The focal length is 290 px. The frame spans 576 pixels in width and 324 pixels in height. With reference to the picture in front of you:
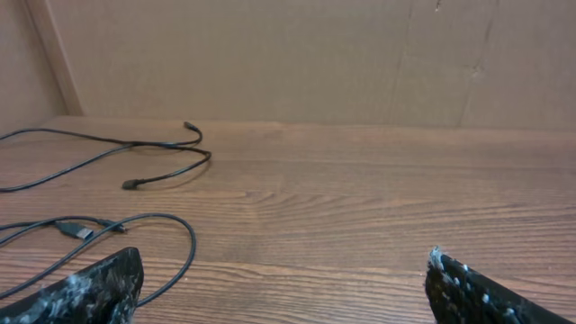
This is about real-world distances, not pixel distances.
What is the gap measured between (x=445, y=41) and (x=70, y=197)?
66.2cm

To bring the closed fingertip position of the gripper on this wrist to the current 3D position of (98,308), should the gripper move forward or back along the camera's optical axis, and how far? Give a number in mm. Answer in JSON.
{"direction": "back", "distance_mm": 21}

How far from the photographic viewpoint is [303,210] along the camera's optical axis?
376 mm

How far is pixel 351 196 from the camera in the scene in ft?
1.315

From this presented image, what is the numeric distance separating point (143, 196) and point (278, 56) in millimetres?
352

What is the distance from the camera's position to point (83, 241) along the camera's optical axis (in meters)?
0.326

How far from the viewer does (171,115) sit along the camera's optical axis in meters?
0.639

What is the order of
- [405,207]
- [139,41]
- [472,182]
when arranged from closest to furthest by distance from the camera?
[405,207], [472,182], [139,41]

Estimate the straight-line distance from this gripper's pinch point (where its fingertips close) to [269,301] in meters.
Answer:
0.193

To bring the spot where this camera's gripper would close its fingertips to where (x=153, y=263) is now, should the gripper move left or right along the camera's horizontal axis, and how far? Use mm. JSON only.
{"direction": "left", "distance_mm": 139}

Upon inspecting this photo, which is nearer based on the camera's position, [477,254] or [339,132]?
[477,254]

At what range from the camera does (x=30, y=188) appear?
0.414 m

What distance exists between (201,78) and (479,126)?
58.6cm

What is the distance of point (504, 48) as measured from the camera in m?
0.534

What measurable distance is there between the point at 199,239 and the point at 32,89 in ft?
1.804

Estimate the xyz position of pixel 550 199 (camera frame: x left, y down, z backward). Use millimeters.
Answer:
(-360, 51, -398)

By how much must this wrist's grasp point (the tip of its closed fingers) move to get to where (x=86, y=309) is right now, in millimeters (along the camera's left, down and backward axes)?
(47, 1, 26)

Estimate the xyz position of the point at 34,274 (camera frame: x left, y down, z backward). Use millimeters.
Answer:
(253, 111, -287)

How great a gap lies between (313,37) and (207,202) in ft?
1.186

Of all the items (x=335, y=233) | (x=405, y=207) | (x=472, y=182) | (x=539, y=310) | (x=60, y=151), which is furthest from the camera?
(x=60, y=151)

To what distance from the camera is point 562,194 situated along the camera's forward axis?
1.333 feet

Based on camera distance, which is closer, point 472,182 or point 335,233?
point 335,233

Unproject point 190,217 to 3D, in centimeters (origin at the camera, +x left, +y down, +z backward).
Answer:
(12.3, 6.8, -36.3)

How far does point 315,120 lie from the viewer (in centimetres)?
62.3

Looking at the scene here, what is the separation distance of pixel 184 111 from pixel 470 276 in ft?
2.088

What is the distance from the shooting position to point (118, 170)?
457 mm

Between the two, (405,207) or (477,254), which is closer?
(477,254)
